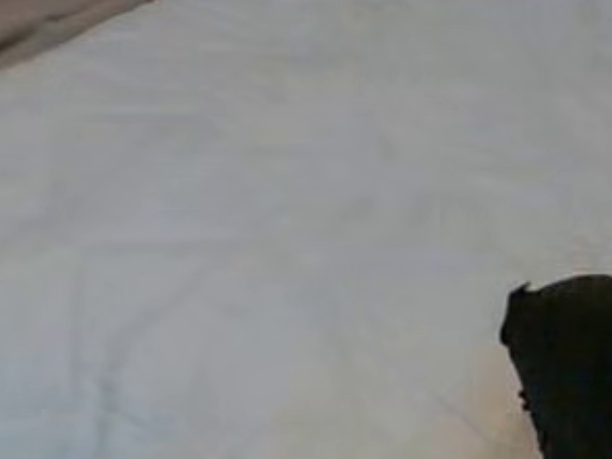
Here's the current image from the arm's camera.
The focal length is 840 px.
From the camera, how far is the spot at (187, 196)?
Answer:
43.2 centimeters
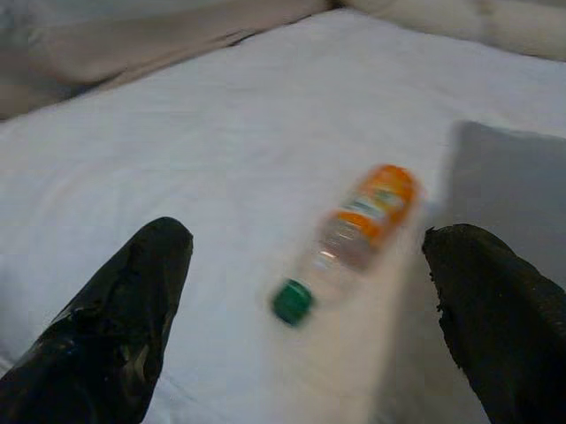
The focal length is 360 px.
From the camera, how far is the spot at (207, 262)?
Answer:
30.5 centimeters
